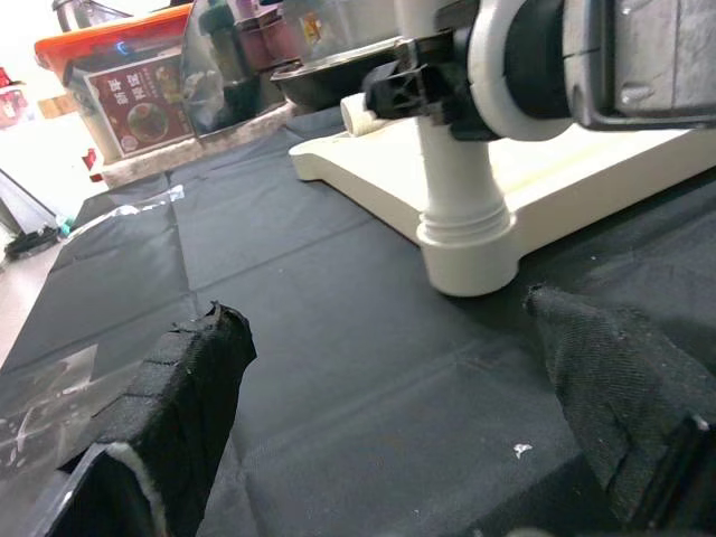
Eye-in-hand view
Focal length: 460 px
ok so the spot at (52,436) and the spot at (312,215), which one is further away from the camera in this shot
=> the spot at (312,215)
which is deeper the spot at (149,115) or the spot at (460,18)
=> the spot at (149,115)
The spot at (191,37) closer than 600 mm to the lens? True or false?
=> false
Estimate depth: the spot at (461,401). Measure in millimeters.
=> 197 mm
Let me know the depth of the spot at (687,24). Measure in millimeters.
=> 100 mm
Find the real distance, not the image one, between the spot at (312,215) and the spot at (52,436). Measure in millimeters.
=> 260 mm
Distance between the spot at (461,401) and the spot at (191,37) please
Measure in millimeters.
=> 1095 mm
